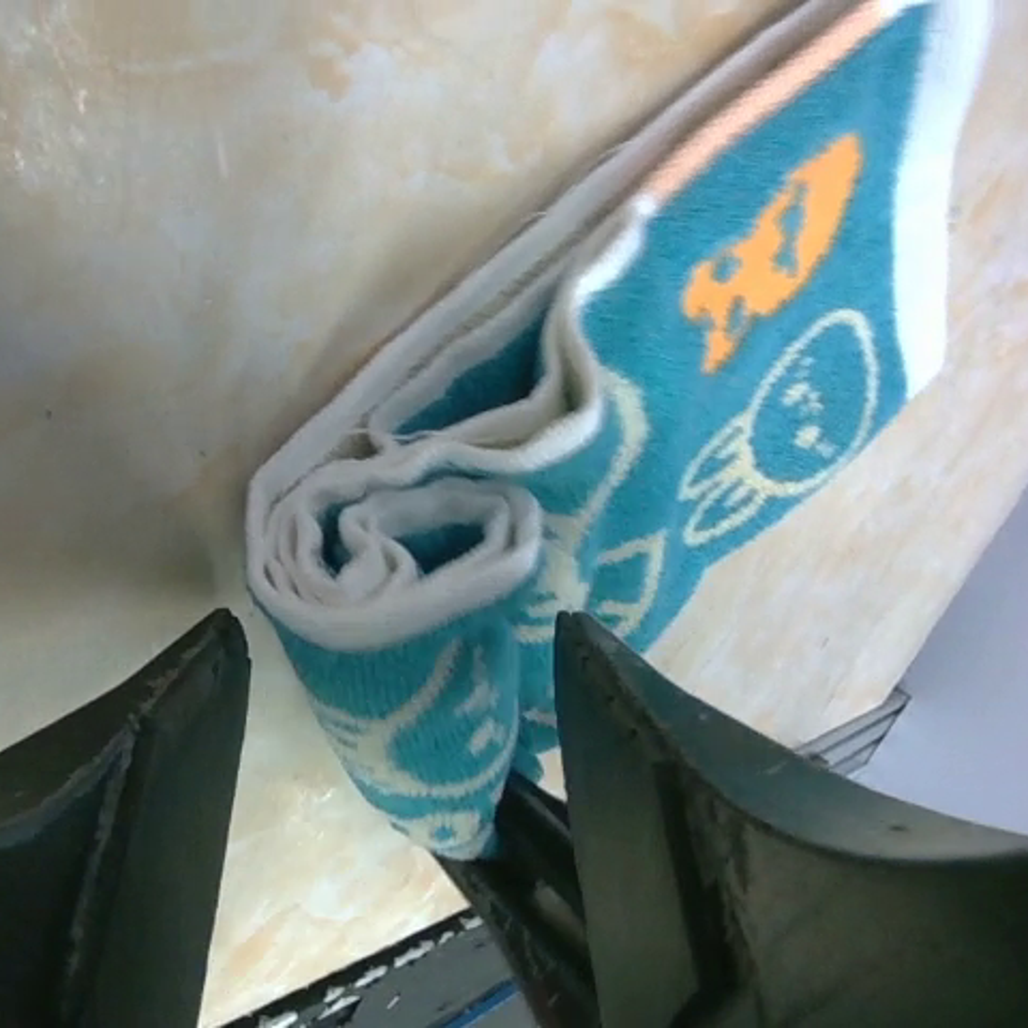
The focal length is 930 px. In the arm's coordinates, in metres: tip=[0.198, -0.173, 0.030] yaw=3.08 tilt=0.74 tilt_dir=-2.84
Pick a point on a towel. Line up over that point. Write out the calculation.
Towel: at (682, 348)
Where the gripper would land: (398, 634)
Error right in the picture ≈ 0.077 m
Error up in the picture ≈ 0.025 m
Picture right, in the arm's axes = (cos(yaw), sin(yaw)) = (cos(3.08), sin(3.08)) = (-0.998, 0.062)
Picture up, in the arm's axes = (-sin(yaw), cos(yaw)) = (-0.062, -0.998)
Move = error right × picture right + error up × picture up = 0.077 × (-0.998, 0.062) + 0.025 × (-0.062, -0.998) = (-0.078, -0.020) m
Goal = tip + move = (0.198, -0.173) + (-0.078, -0.020) = (0.120, -0.193) m
Distance to move = √((-0.078)² + (-0.020)²) = 0.081 m
Already lined up (within 0.02 m)? 0.081 ≥ 0.02, so no
